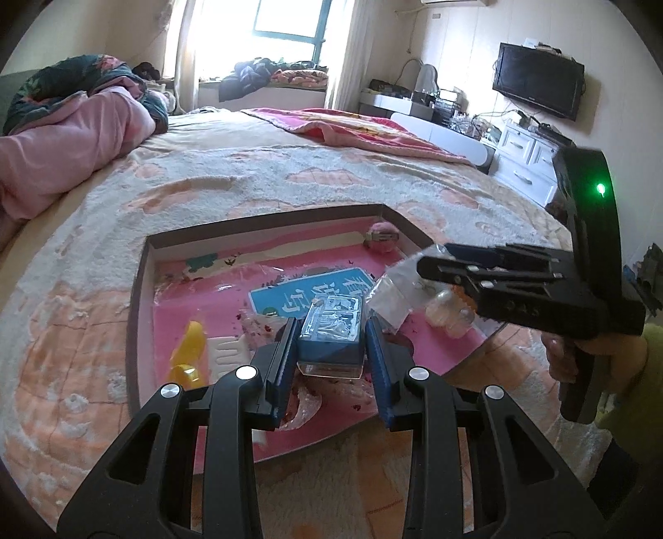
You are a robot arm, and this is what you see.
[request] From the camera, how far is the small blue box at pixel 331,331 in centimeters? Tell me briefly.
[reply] Somewhere near 11.4cm.
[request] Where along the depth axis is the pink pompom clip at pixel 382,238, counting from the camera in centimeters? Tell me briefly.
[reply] Close to 29.2cm.
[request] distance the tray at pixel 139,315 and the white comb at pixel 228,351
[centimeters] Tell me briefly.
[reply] It comes to 9.0cm.
